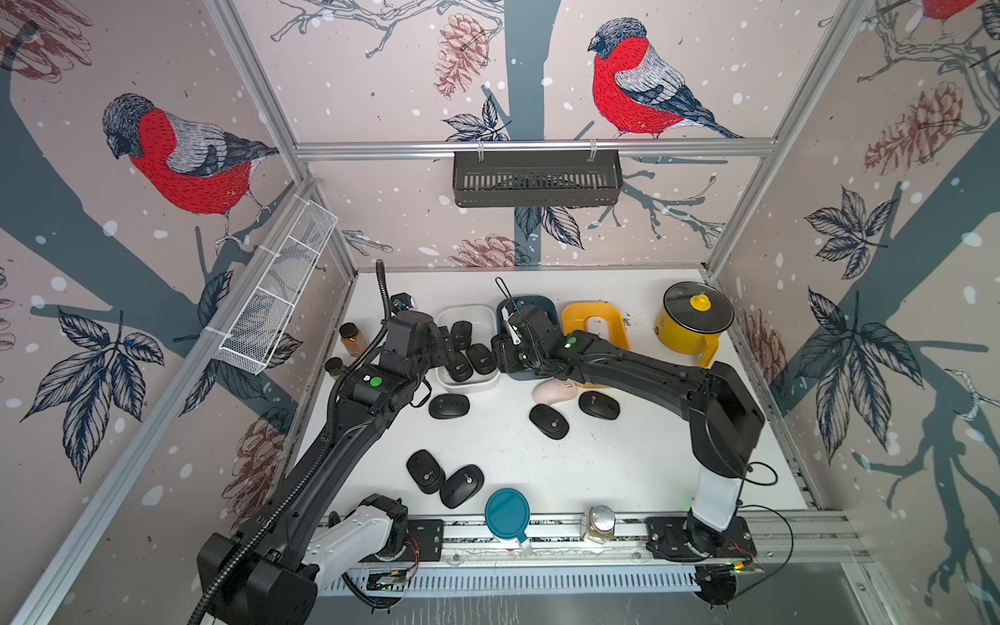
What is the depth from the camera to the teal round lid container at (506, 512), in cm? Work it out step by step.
Opposite edges: (483, 507), (529, 517)
True size ≈ 8.7 cm
Apparent size = sqrt((529 - 483)^2 + (517 - 507)^2) = 47 px
Focal length ≈ 380 px
Distance = focal length * true size / apparent size = 380 * 8.7 / 47 = 70.3 cm
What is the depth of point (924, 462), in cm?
60.8
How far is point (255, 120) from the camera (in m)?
0.86
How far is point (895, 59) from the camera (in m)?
0.64
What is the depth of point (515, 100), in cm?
89.5
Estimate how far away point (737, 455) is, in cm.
47.6
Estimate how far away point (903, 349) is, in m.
0.63
